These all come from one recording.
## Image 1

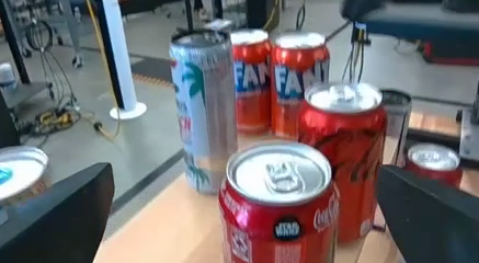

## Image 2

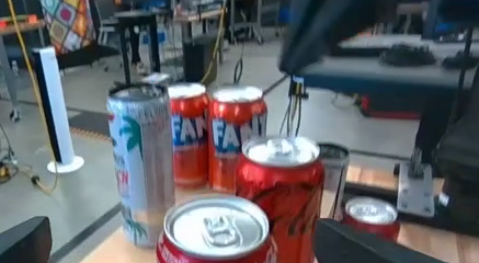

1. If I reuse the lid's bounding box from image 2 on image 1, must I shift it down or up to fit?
up
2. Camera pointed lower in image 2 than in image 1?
no
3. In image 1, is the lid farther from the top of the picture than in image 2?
no
